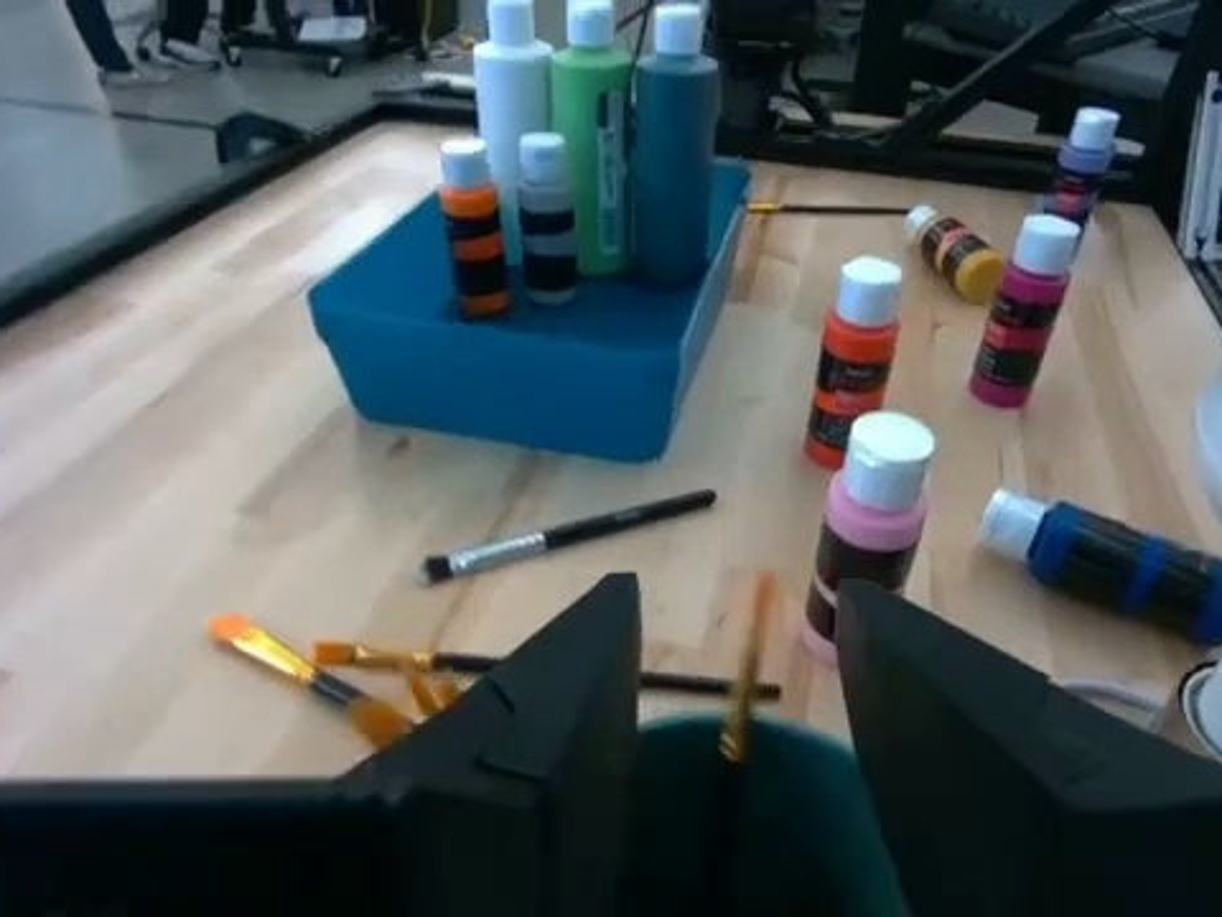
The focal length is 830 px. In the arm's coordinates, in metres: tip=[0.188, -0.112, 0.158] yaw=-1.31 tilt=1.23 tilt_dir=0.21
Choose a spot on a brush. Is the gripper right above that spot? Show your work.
Brush: pixel (230, 635)
Going straight down, the gripper lands: below the image
Offset right in the image ≈ -0.154 m
Offset up in the image ≈ 0.127 m
Image right, in the arm's axes = (cos(yaw), sin(yaw)) = (cos(-1.31), sin(-1.31)) = (0.258, -0.966)
Image up, in the arm's axes = (-sin(yaw), cos(yaw)) = (0.966, 0.258)
Move = offset right · image right + offset up · image up = -0.154 · (0.258, -0.966) + 0.127 · (0.966, 0.258) = (0.083, 0.182) m
New position = tip + move = (0.188, -0.112) + (0.083, 0.182) = (0.271, 0.070) m
Distance to move = √(0.083² + 0.182²) = 0.200 m
Lined up (within 0.02 m)? 0.200 ≥ 0.02, so no
